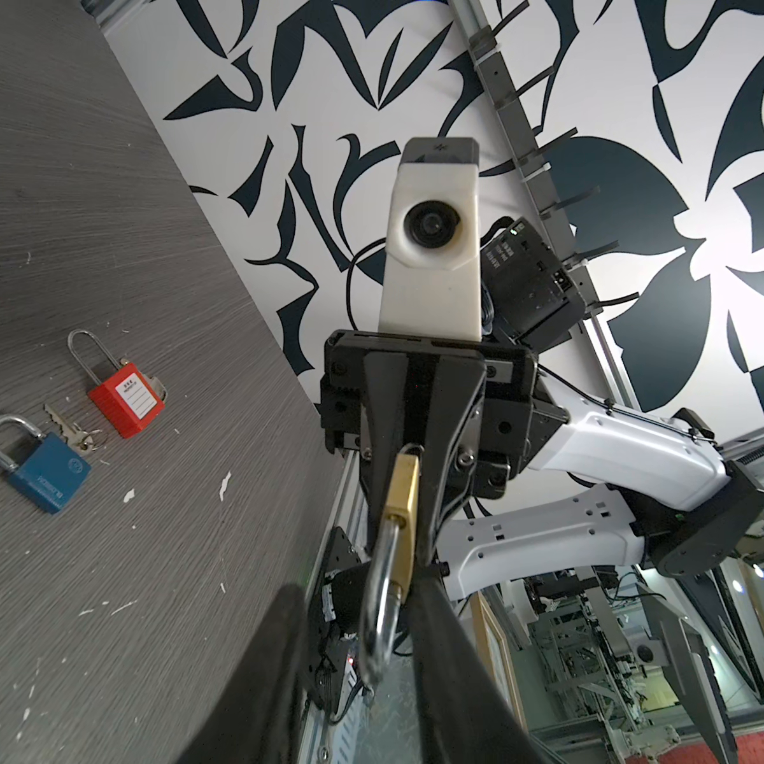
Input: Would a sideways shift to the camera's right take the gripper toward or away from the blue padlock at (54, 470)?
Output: away from
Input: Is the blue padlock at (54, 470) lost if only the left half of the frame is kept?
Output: no
